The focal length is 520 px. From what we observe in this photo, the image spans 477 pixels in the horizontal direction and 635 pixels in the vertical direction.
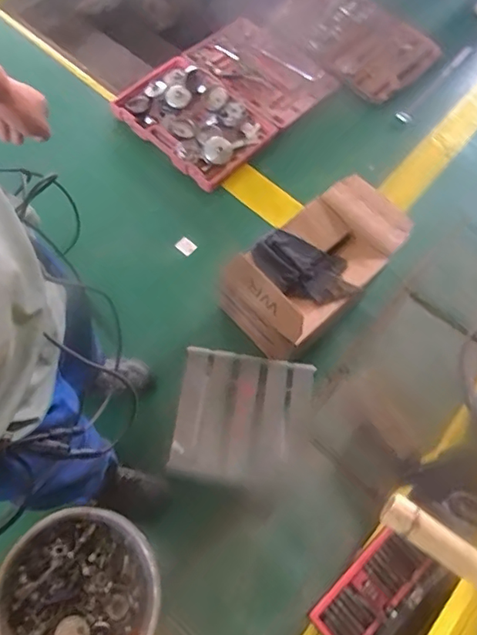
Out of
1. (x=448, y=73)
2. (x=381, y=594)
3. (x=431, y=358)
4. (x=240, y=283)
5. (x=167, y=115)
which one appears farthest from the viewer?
(x=448, y=73)

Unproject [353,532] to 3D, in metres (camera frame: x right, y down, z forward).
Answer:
(0.282, 0.525, 1.353)

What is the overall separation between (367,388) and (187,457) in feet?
1.898

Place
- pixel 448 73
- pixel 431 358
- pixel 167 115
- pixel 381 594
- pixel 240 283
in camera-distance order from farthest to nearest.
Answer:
1. pixel 448 73
2. pixel 167 115
3. pixel 431 358
4. pixel 240 283
5. pixel 381 594

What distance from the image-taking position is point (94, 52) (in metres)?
2.150

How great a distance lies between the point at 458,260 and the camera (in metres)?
1.569

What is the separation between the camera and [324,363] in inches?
58.15

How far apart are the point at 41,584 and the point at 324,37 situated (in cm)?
190.1

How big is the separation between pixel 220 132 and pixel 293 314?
802 millimetres

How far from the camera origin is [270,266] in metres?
1.323

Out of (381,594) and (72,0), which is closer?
(381,594)

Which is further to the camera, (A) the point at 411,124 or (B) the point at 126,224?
(A) the point at 411,124

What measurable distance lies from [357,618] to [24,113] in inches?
40.91

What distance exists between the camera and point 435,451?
121.5cm

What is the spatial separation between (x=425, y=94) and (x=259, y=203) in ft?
2.451

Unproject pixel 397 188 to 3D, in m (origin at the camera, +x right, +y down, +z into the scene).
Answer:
(0.524, -0.431, 1.716)

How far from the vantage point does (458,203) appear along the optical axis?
5.502ft

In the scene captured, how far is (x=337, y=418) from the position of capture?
142.8 cm

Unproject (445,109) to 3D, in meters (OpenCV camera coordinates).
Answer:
(0.728, -0.736, 1.808)

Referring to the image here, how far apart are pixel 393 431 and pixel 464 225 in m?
0.703

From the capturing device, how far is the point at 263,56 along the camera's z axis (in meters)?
1.829

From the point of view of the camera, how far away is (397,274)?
1.596m

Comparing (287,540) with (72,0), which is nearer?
(287,540)
